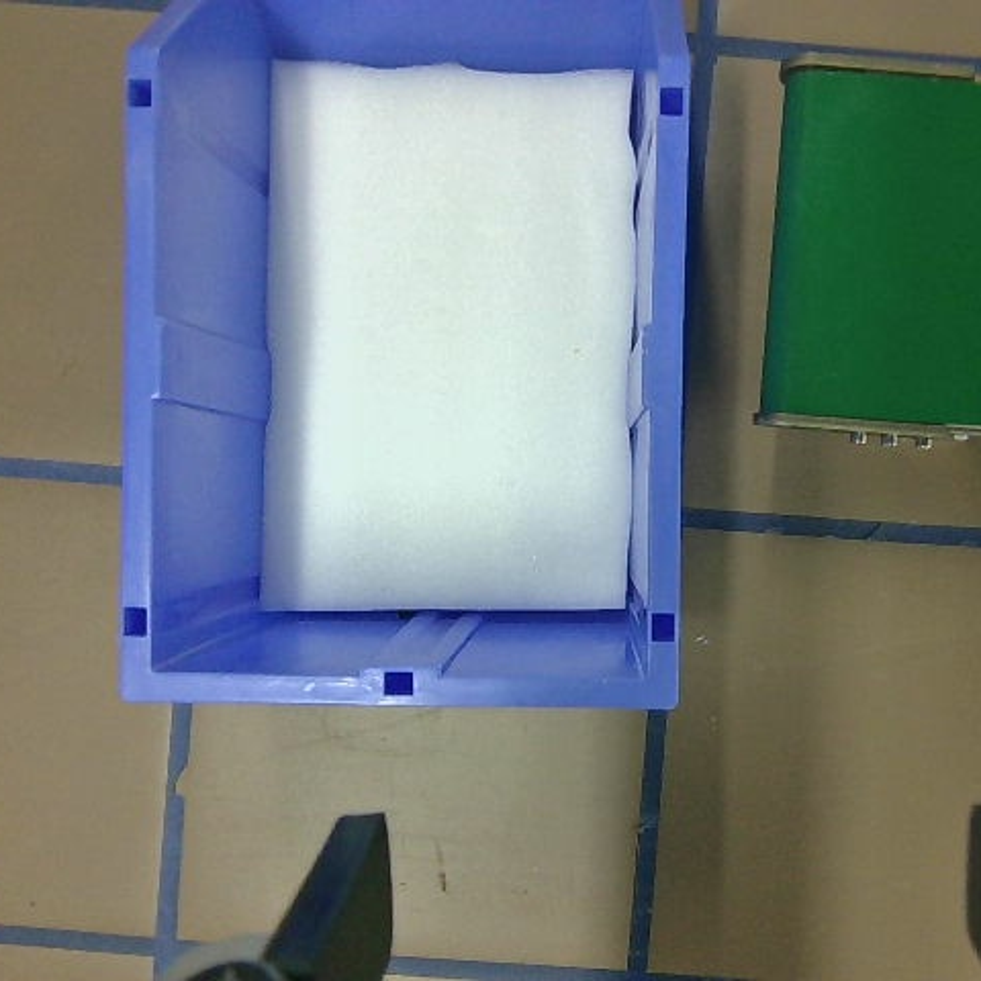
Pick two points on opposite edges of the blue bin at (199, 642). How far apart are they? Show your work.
Physical size ≈ 20.1 cm
Opposite edges: (126, 348), (680, 354)
Size in pixels = √((680 - 126)² + (354 - 348)²) = 554 px
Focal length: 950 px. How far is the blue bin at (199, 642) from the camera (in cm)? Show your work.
Depth = focal length × physical size / size in pixels = 950 × 20.1 / 554 = 34.5 cm
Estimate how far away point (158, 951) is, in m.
0.484
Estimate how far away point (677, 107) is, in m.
0.338
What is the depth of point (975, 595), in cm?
48.0
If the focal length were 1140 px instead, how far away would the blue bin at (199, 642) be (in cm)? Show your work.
Depth = focal length × physical size / size in pixels = 1140 × 20.1 / 554 = 41.4 cm
